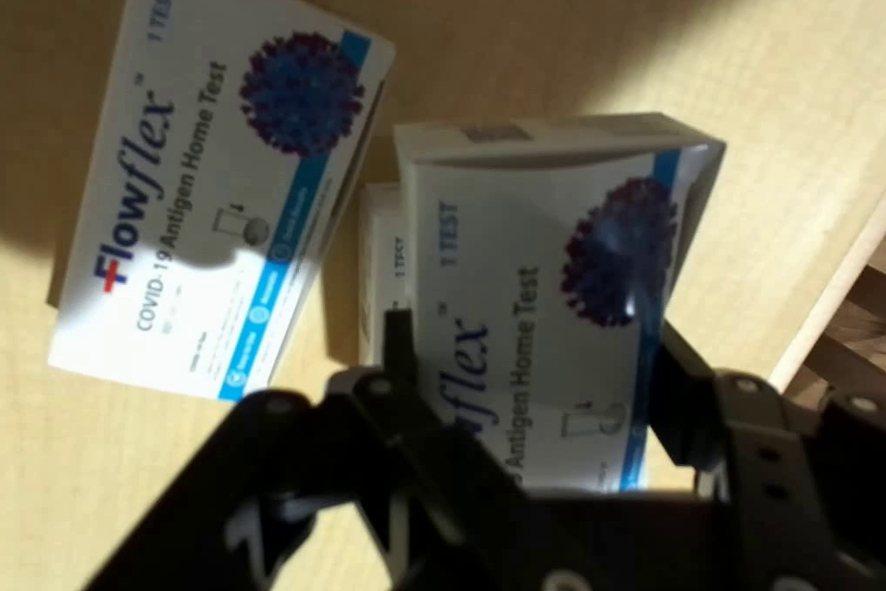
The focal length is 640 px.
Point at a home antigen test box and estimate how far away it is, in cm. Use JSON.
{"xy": [244, 89], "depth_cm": 16.4}
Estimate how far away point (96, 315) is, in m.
0.18
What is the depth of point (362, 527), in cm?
28.7
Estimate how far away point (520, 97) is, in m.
0.21
